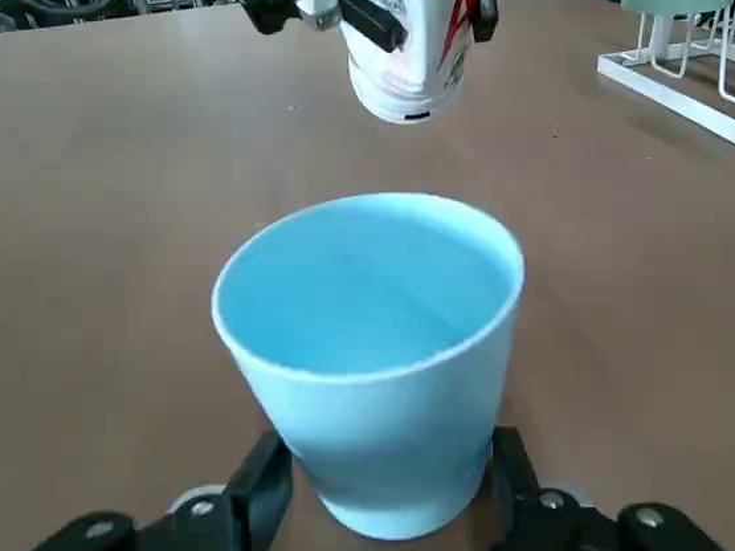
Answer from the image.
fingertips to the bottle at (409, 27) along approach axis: 4.2 centimeters
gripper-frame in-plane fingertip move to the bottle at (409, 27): right: 0.4 centimeters, up: 13.6 centimeters
